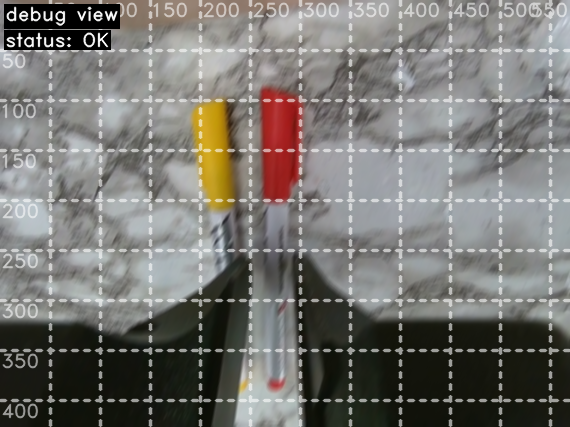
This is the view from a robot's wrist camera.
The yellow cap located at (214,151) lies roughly 5.1 centimeters from the fingertips.
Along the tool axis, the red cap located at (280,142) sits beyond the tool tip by 2.2 centimeters.
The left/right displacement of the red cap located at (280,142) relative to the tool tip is 0.5 centimeters right.
